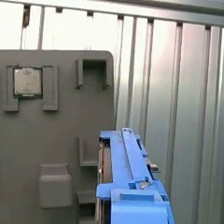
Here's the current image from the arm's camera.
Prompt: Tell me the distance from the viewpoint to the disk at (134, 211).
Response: 4.3 in

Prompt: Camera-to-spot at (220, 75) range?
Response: 19.6 in

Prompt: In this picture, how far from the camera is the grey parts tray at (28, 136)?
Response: 17.7 in

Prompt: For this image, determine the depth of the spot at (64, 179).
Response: 12.6 in

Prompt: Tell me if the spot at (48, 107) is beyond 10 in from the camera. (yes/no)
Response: Yes

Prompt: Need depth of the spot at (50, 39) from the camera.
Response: 18.4 in

